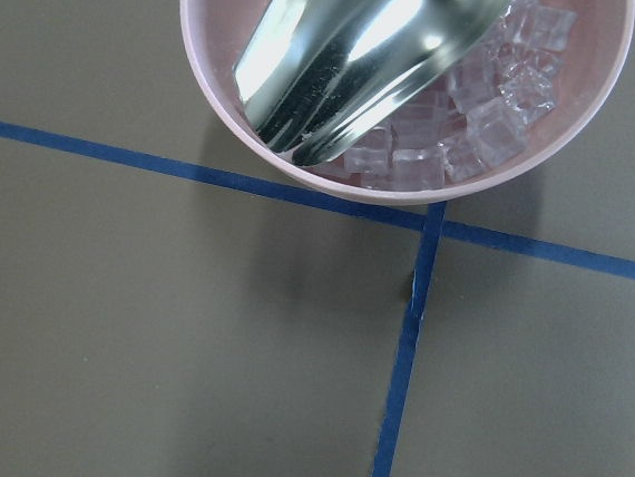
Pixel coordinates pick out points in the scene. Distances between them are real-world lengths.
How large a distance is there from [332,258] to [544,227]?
0.406 ft

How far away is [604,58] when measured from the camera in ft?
0.751

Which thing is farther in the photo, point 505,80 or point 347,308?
point 347,308

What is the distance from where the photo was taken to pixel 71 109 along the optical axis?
0.332m

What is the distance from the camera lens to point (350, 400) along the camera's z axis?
29.0 cm

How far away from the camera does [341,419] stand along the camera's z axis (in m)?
0.288

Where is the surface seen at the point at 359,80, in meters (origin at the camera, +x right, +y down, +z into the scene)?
(0.020, -0.076, 0.248)

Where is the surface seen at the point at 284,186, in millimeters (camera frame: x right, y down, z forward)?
(-20, -32, 315)

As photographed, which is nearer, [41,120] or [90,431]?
[90,431]

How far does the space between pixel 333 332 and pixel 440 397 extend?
0.068 meters

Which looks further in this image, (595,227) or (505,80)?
(595,227)

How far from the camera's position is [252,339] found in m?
0.299

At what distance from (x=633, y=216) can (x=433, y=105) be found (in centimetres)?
13.9

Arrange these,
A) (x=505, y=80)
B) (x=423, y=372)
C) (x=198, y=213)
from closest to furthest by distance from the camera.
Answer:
1. (x=505, y=80)
2. (x=423, y=372)
3. (x=198, y=213)

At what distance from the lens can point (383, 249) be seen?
30.4 cm

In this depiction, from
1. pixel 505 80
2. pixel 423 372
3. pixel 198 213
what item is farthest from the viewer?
pixel 198 213

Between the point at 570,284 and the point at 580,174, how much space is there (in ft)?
0.216

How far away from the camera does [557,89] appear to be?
26.1 cm

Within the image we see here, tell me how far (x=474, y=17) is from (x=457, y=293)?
0.147 meters

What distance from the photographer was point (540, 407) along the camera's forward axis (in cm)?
28.4

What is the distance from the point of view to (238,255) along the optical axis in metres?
0.308

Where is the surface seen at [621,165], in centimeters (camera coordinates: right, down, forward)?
(17.8, -4.3, 30.6)

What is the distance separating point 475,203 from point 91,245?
0.766 feet
